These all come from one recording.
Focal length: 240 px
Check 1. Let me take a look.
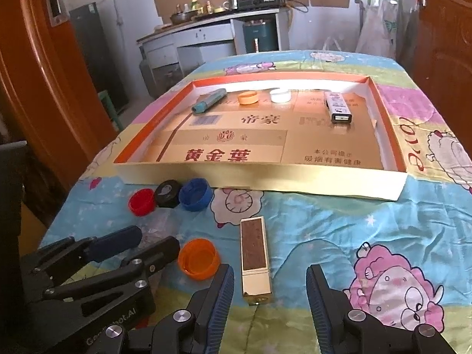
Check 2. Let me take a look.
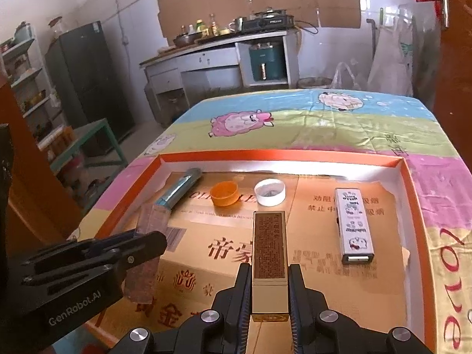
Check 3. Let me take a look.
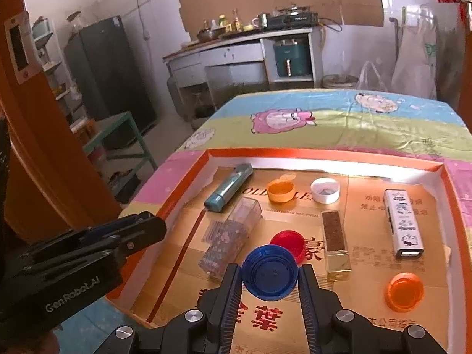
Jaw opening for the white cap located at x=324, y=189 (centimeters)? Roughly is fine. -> Around 3 centimetres.
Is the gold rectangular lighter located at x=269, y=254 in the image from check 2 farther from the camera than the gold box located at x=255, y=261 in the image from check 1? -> Nope.
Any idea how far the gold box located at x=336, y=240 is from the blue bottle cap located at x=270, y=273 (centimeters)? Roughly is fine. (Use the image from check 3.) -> Around 8 centimetres.
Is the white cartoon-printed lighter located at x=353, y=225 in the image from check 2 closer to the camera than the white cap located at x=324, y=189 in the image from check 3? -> Yep.
